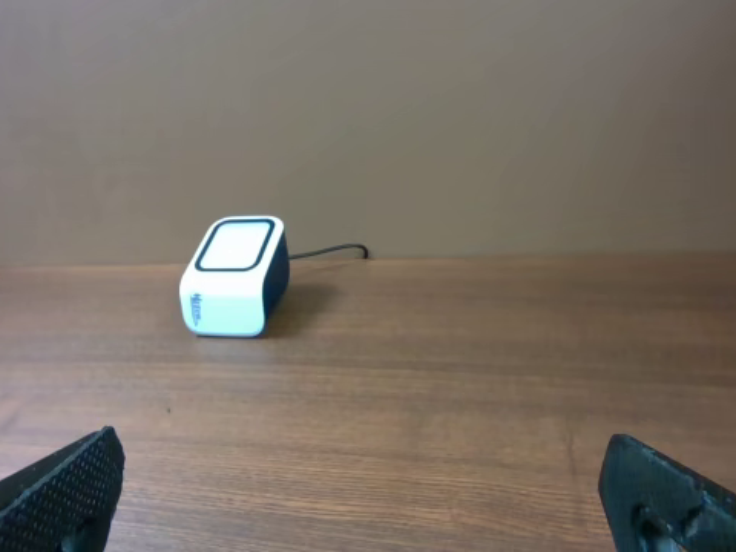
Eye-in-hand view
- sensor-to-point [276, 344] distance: 483 mm
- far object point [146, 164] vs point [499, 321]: point [146, 164]
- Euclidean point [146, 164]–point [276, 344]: 323 mm
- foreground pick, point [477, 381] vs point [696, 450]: point [696, 450]
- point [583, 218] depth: 583 mm
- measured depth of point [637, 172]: 551 mm
